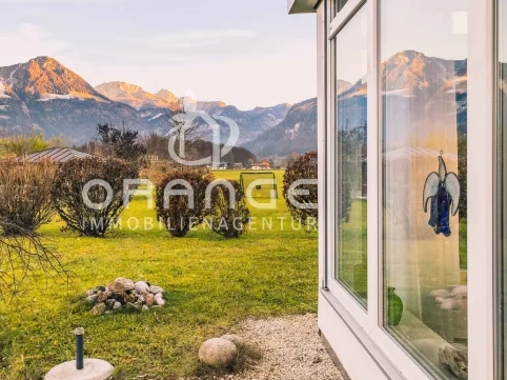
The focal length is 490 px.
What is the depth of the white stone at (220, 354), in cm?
417.6
